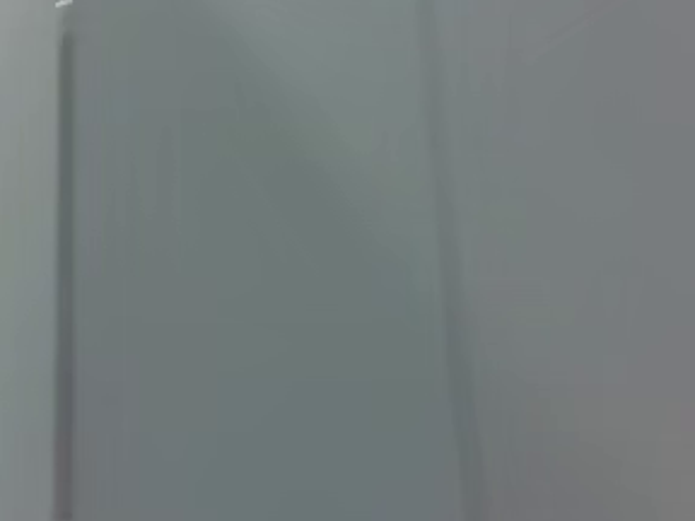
camera depth of point x=568, y=227: 0.70 meters.
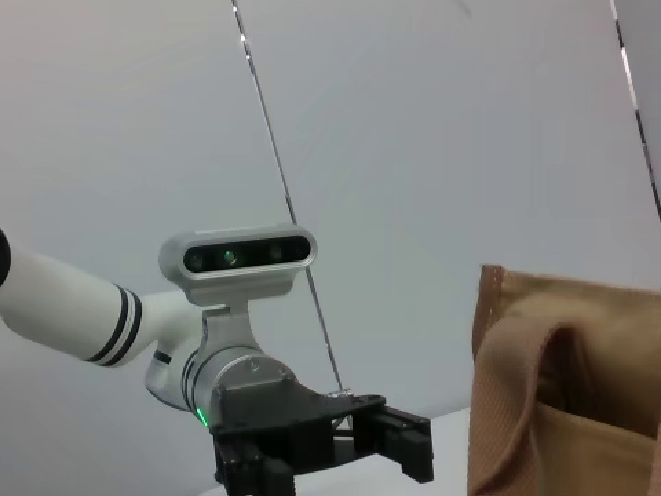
camera depth of point x=479, y=142: 0.99 meters.
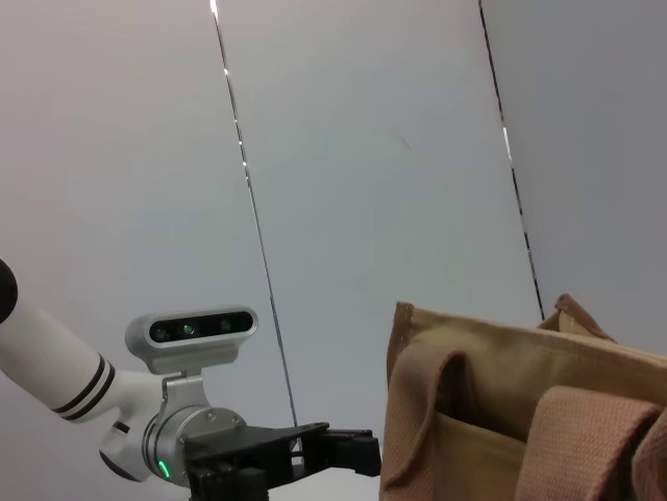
camera depth of point x=399, y=102: 0.99 meters.
